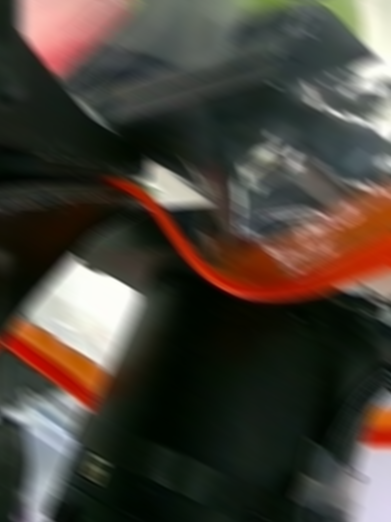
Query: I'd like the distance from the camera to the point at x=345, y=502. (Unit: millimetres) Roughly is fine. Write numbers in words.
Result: One hundred forty-one millimetres
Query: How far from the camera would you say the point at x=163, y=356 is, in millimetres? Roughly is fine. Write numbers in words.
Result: One hundred thirty-eight millimetres
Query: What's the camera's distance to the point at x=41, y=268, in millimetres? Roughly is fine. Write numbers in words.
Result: Ninety-one millimetres
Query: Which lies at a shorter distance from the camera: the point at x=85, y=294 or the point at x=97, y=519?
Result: The point at x=97, y=519
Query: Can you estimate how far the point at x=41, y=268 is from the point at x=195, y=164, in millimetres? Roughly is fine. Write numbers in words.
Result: Thirty-eight millimetres
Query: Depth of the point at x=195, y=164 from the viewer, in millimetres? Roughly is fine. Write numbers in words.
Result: One hundred eighteen millimetres
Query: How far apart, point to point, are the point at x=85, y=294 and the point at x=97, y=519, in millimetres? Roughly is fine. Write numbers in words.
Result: Three hundred forty millimetres
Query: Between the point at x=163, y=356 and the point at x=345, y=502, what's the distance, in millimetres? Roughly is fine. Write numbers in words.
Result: Forty-seven millimetres
